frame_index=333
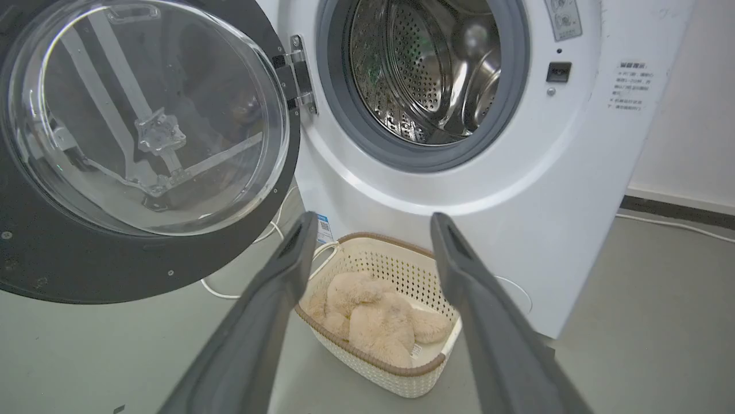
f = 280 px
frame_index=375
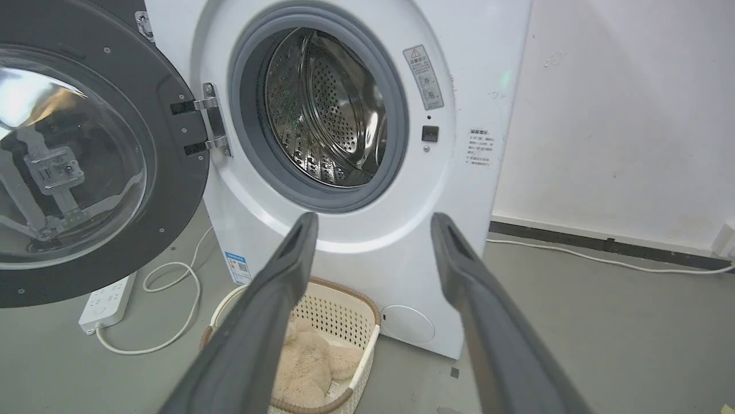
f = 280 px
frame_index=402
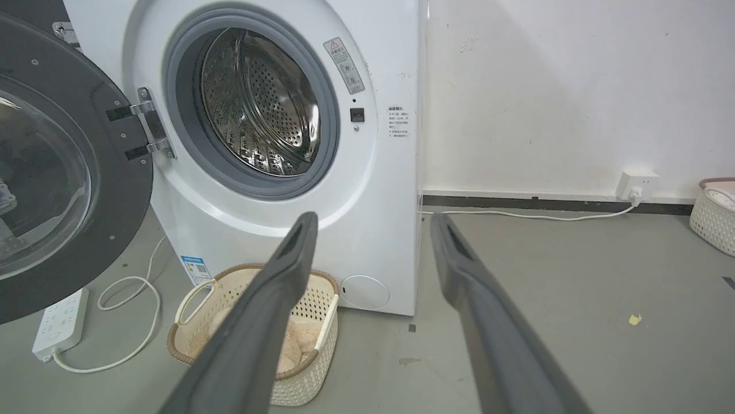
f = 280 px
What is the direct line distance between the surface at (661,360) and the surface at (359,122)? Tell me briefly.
Straight line: 75 cm.

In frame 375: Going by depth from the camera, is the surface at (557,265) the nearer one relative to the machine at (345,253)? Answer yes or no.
no

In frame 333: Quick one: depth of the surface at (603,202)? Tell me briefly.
34 cm.

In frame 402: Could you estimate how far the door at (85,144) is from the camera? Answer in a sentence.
The depth is 45 cm.

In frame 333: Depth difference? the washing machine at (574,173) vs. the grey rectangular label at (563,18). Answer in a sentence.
It's 5 cm farther away.

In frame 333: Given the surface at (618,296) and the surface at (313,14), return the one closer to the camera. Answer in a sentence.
I'd say the surface at (313,14).

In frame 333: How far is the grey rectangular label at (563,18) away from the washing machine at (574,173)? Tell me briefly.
Best guess: 17 cm.

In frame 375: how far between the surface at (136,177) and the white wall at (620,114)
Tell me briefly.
About 107 cm apart.

